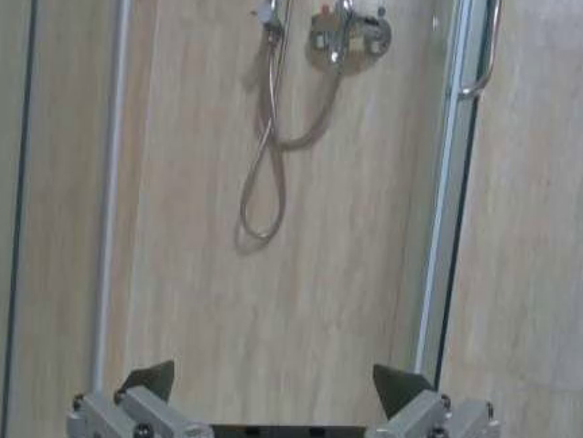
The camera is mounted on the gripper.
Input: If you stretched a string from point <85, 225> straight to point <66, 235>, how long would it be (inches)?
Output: Estimated: 2.7 inches.
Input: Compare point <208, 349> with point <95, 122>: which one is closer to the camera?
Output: Point <95, 122> is nearer the lens.
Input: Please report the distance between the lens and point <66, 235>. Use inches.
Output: It's roughly 39.7 inches from the lens.
